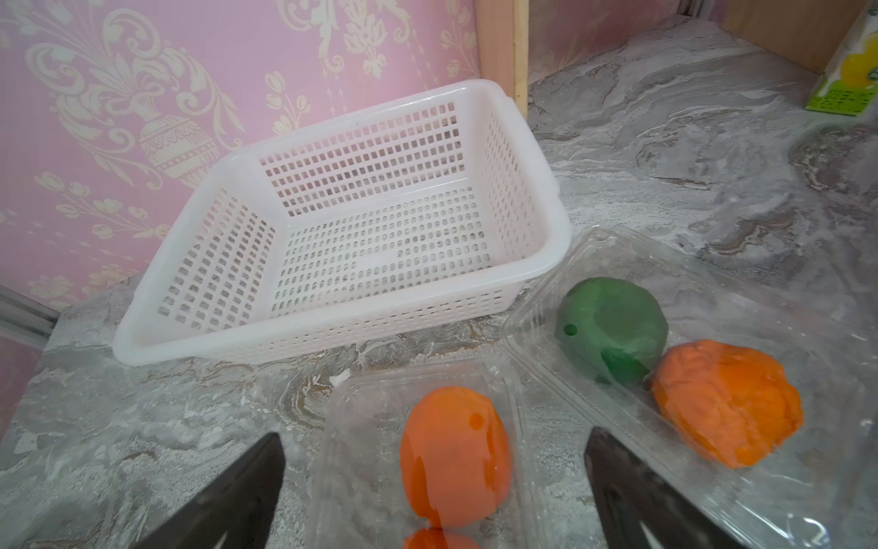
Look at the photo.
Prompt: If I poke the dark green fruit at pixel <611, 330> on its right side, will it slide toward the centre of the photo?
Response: yes

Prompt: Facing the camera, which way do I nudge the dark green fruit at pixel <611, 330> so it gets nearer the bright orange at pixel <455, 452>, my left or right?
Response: right

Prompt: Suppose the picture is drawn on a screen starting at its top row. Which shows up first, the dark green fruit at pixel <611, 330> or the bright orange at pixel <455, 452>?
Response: the dark green fruit

